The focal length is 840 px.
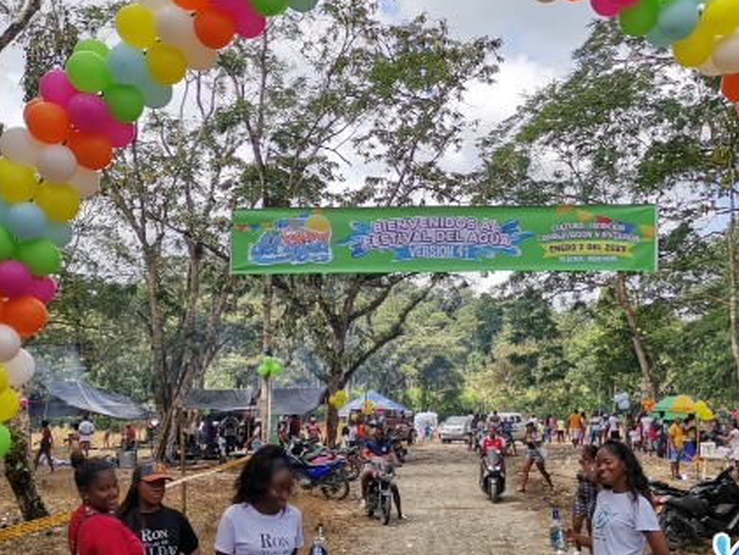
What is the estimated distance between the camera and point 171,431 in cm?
2038

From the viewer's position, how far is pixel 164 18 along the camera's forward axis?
5.68m

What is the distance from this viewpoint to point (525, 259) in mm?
10490

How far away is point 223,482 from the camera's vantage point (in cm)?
1926

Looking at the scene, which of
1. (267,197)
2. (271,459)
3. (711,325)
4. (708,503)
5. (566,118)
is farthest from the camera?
(711,325)

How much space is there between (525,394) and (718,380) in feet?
80.7

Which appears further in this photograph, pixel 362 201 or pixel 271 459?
pixel 362 201

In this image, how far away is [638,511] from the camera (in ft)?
14.5

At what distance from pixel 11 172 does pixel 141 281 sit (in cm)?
2085

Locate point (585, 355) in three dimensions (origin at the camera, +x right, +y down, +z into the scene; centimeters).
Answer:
(1170, 424, 4491)

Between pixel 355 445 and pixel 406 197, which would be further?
pixel 406 197

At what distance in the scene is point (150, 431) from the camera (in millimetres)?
34828

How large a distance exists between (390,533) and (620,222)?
5525mm

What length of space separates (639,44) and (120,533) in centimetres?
1540

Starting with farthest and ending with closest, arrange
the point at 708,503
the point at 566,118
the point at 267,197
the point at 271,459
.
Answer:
1. the point at 267,197
2. the point at 566,118
3. the point at 708,503
4. the point at 271,459

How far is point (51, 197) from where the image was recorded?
579cm

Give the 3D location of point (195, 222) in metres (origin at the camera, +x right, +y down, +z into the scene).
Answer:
(-3.94, -1.25, 19.49)

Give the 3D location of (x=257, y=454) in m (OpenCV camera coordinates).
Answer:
(-0.55, 0.88, 4.20)

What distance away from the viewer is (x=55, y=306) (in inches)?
824

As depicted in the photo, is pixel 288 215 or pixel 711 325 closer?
pixel 288 215

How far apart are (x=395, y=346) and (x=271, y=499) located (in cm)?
6305

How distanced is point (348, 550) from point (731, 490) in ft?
16.1

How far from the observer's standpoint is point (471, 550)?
1054 centimetres
